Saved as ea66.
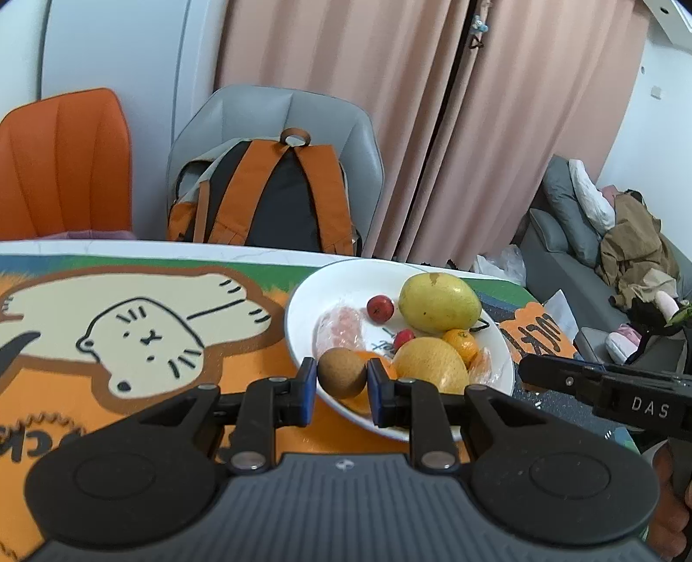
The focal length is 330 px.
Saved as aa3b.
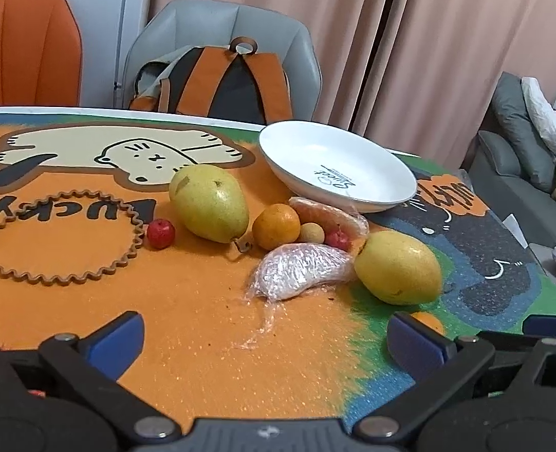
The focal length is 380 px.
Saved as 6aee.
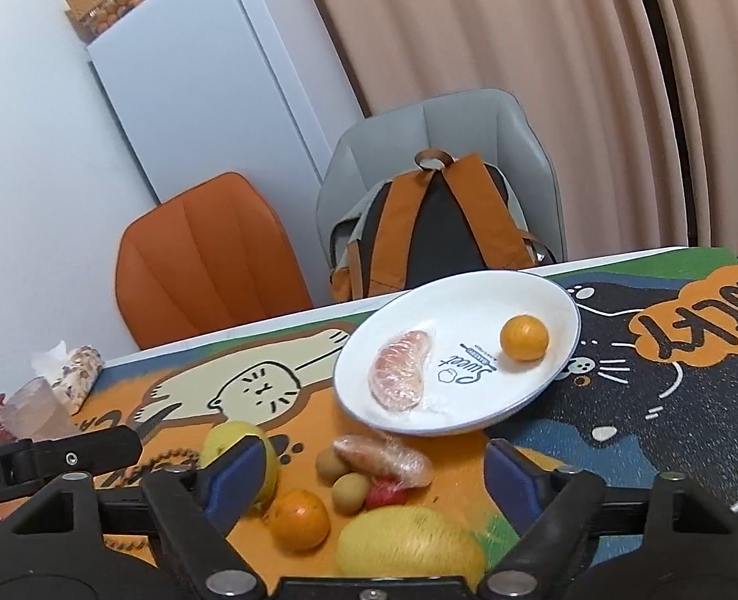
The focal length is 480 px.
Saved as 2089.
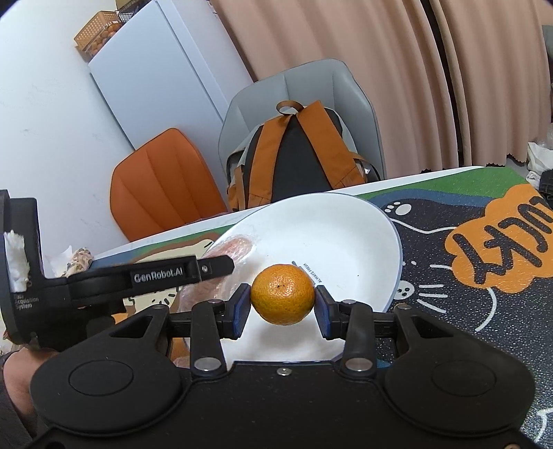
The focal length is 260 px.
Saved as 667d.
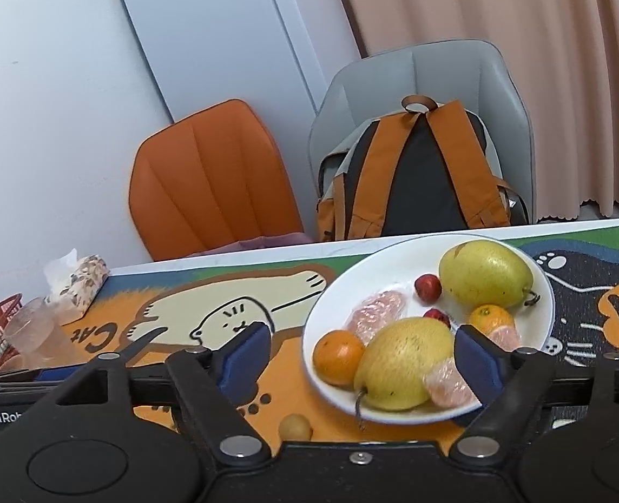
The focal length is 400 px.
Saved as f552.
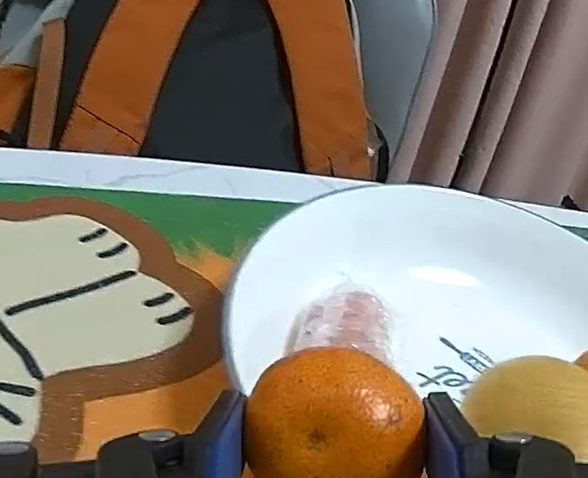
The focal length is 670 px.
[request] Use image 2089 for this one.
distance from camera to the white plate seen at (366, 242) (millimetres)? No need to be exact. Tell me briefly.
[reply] Roughly 215 millimeters from the viewpoint.
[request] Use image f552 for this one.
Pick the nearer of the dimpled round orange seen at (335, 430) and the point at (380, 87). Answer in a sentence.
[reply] The dimpled round orange seen at (335, 430) is closer to the camera.
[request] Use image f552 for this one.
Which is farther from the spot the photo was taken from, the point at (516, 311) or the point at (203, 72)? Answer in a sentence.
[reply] I think the point at (203, 72).
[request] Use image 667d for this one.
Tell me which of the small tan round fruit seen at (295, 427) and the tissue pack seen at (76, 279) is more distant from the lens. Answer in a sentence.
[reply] The tissue pack is deeper.
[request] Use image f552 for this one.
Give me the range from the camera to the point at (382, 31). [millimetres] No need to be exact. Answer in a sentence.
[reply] The camera is 625 millimeters from the point at (382, 31).
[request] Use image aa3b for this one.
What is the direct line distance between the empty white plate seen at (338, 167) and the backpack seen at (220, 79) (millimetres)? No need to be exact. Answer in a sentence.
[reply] The distance is about 406 millimeters.
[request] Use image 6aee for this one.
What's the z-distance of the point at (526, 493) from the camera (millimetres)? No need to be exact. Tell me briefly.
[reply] 96 millimeters.
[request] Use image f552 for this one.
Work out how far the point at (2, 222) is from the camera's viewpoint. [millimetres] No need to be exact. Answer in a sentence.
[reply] Its depth is about 295 millimeters.
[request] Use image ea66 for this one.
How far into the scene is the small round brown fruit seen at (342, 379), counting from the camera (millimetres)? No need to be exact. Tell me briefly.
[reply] About 136 millimeters.
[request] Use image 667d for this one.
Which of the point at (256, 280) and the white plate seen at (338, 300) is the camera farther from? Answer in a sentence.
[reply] The farther one is the point at (256, 280).
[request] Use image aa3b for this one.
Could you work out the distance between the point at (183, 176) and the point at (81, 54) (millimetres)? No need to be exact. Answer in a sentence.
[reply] The distance is about 799 millimeters.
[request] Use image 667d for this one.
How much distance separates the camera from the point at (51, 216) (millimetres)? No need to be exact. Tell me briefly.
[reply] Approximately 858 millimeters.
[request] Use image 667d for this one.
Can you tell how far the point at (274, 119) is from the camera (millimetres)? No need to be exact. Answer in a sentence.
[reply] That's 1085 millimeters.
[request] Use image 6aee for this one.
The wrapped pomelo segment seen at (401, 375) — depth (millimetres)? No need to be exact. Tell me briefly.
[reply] 383 millimeters or so.
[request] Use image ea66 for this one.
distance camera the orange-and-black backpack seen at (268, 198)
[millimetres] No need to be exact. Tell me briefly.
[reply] About 562 millimeters from the camera.
